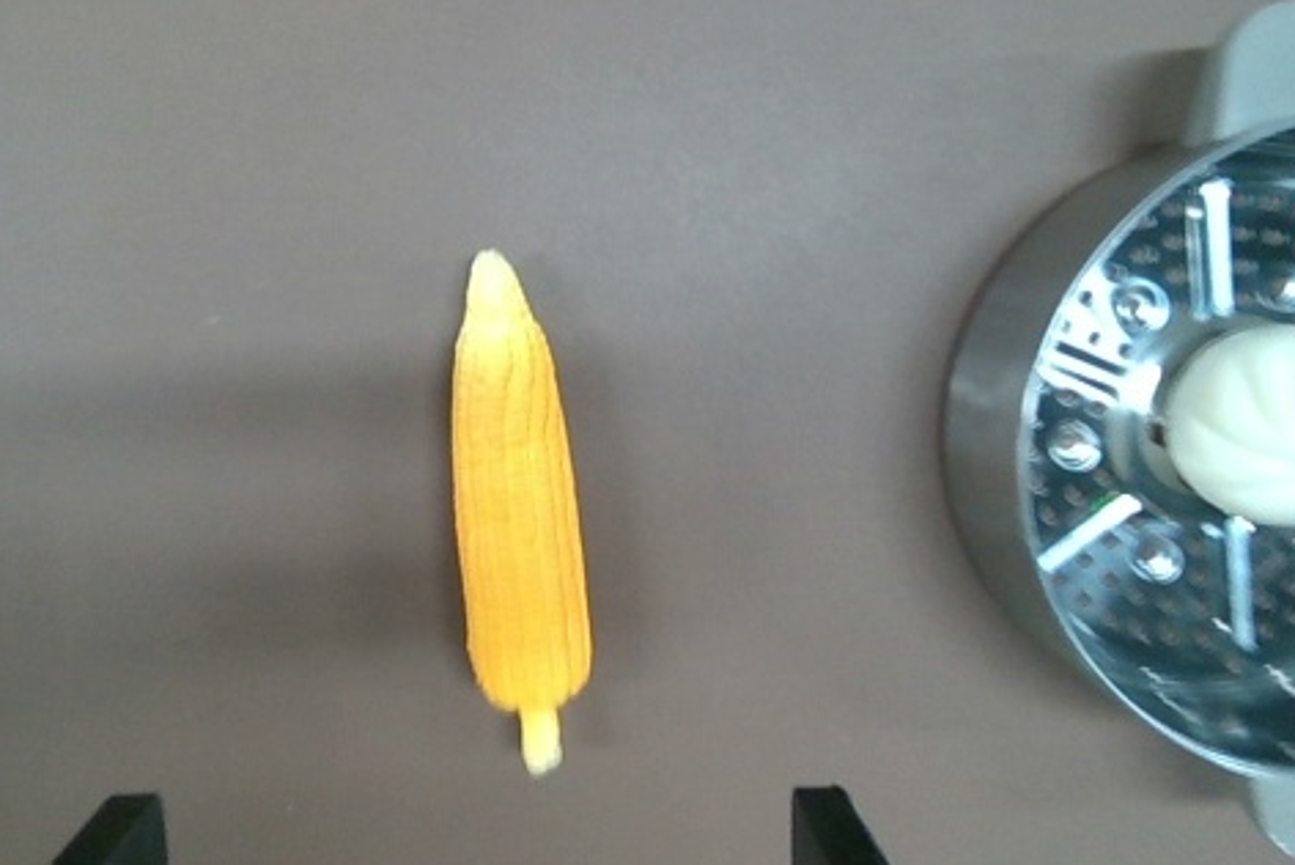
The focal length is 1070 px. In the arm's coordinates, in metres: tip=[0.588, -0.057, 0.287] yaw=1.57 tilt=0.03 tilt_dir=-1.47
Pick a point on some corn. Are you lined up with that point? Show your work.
Corn: pixel (519, 531)
Spot straight below the gripper: (537, 500)
Gap right in the picture ≈ -0.007 m
Gap up in the picture ≈ -0.011 m
Picture right, in the arm's axes = (cos(yaw), sin(yaw)) = (cos(1.57), sin(1.57)) = (0.001, 1.000)
Picture up, in the arm's axes = (-sin(yaw), cos(yaw)) = (-1.000, 0.001)
Move = gap right × picture right + gap up × picture up = -0.007 × (0.001, 1.000) + (-0.011) × (-1.000, 0.001) = (0.011, -0.007) m
Target = tip + move = (0.588, -0.057) + (0.011, -0.007) = (0.599, -0.064) m
Length of the move = √(0.011² + (-0.007)²) = 0.013 m
Lined up (within 0.02 m)? 0.013 < 0.02, so yes
